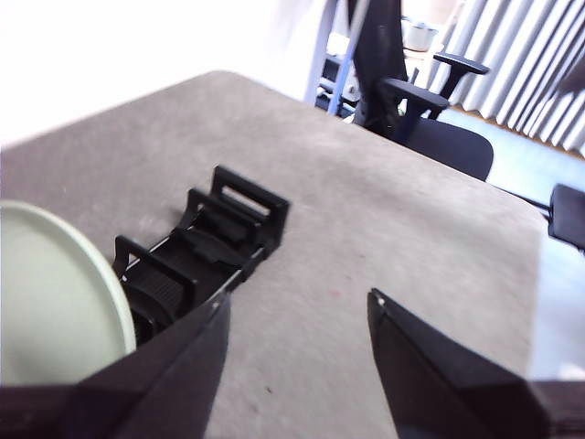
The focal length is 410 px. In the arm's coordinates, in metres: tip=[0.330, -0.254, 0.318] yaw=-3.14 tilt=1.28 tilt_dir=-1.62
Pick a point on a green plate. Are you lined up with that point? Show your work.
Green plate: at (55, 293)
Spot straight below the gripper: below the image
Error right in the image ≈ -0.160 m
Error up in the image ≈ 0.127 m
Image right, in the arm's axes = (cos(yaw), sin(yaw)) = (cos(-3.14), sin(-3.14)) = (-1.000, -0.002)
Image up, in the arm's axes = (-sin(yaw), cos(yaw)) = (0.002, -1.000)
Move = error right * image right + error up * image up = -0.160 * (-1.000, -0.002) + 0.127 * (0.002, -1.000) = (0.160, -0.127) m
Target = tip + move = (0.330, -0.254) + (0.160, -0.127) = (0.490, -0.381) m
Length of the move = sqrt(0.160^2 + (-0.127)^2) = 0.204 m
Lined up (within 0.02 m)? 0.204 >= 0.02, so no
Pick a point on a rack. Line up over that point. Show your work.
Rack: at (206, 248)
Spot straight below the gripper: below the image
Error right in the image ≈ -0.076 m
Error up in the image ≈ 0.305 m
Image right, in the arm's axes = (cos(yaw), sin(yaw)) = (cos(-3.14), sin(-3.14)) = (-1.000, -0.002)
Image up, in the arm's axes = (-sin(yaw), cos(yaw)) = (0.002, -1.000)
Move = error right * image right + error up * image up = -0.076 * (-1.000, -0.002) + 0.305 * (0.002, -1.000) = (0.077, -0.305) m
Target = tip + move = (0.330, -0.254) + (0.077, -0.305) = (0.407, -0.559) m
Length of the move = sqrt(0.077^2 + (-0.305)^2) = 0.315 m
Already lined up (within 0.02 m)? 0.315 >= 0.02, so no
